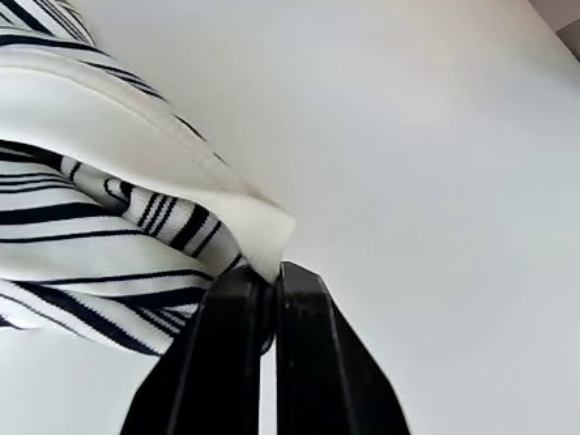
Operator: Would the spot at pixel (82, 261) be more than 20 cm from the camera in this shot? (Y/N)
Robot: N
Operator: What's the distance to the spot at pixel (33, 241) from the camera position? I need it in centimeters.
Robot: about 9.9 cm
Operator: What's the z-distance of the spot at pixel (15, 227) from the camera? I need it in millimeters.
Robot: about 101 mm
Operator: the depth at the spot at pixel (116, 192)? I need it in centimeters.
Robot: about 10.5 cm
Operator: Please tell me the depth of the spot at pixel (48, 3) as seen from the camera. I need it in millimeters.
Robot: about 172 mm
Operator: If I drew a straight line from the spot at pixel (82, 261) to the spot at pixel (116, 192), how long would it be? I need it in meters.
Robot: about 0.020 m
